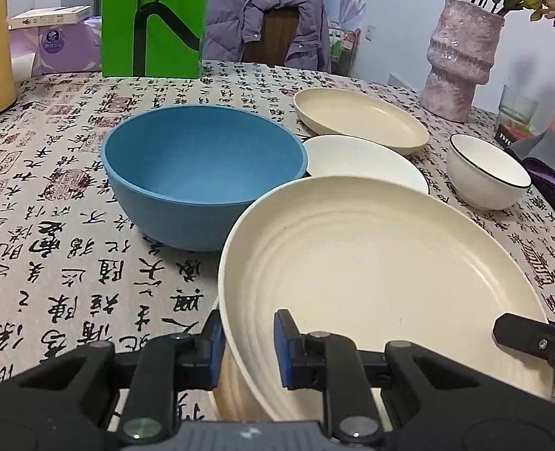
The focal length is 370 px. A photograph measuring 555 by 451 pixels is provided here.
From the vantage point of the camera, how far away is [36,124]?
0.40 meters

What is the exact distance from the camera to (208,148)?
32.6 cm

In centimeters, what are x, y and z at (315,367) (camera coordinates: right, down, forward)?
(1.1, 3.9, 9.7)

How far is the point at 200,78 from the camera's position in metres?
0.61

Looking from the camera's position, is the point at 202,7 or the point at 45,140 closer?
the point at 45,140

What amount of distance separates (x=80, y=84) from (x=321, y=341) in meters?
0.60

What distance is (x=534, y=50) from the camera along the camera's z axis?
752 millimetres

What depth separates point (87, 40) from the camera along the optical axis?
1.777 ft

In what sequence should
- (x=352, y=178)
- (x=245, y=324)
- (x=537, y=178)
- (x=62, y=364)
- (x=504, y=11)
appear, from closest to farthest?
(x=62, y=364)
(x=245, y=324)
(x=352, y=178)
(x=537, y=178)
(x=504, y=11)

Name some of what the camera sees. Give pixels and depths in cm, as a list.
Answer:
- tilted cream plate (378,276): 22.0 cm

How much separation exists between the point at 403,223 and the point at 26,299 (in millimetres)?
266

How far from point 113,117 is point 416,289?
0.42 m

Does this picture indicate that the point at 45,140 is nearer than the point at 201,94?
Yes

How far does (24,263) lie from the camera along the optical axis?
0.23 m

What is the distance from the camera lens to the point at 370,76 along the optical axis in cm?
186.7

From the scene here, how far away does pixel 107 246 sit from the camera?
0.873 ft

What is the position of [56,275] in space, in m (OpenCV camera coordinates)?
(-0.160, 0.037, 0.233)

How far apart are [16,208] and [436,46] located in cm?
73.4
